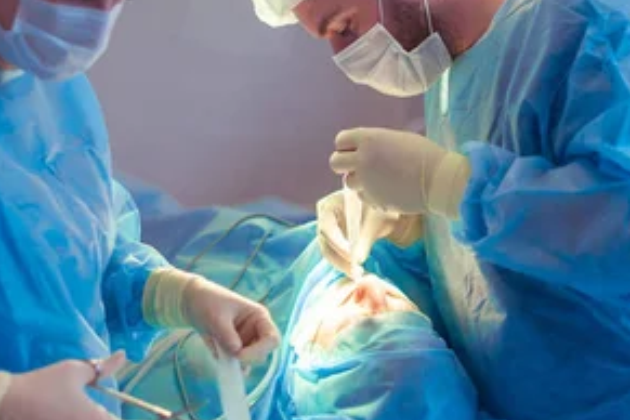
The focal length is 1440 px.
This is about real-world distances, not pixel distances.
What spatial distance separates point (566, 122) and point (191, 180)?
1.64 meters

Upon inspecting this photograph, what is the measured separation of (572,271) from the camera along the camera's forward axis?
190 centimetres

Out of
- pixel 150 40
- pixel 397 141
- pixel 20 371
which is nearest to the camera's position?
pixel 20 371

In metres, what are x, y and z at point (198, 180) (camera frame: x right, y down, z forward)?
(-0.28, -0.07, 3.47)

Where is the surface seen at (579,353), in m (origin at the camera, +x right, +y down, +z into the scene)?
(0.37, 0.20, 2.05)

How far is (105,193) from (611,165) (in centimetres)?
67

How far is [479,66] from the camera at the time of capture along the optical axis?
7.23ft

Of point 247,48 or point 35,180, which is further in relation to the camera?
point 247,48

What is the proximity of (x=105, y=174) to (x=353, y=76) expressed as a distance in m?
0.56

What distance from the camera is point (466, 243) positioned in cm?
201

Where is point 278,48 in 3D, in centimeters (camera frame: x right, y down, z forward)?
(-9, -40, 352)

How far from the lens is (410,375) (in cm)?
207

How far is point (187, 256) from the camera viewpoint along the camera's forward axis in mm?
2828

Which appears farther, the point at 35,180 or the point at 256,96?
the point at 256,96

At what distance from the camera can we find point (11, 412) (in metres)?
1.53

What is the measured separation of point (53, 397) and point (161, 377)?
3.00ft

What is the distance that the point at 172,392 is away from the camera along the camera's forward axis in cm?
243

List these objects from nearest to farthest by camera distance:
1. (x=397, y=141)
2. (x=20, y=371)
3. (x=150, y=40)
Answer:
(x=20, y=371)
(x=397, y=141)
(x=150, y=40)

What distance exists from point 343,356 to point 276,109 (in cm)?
141

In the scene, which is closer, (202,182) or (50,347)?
(50,347)

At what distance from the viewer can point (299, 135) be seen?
3558 mm

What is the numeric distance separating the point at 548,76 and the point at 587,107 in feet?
0.30

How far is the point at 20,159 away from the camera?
70.2 inches
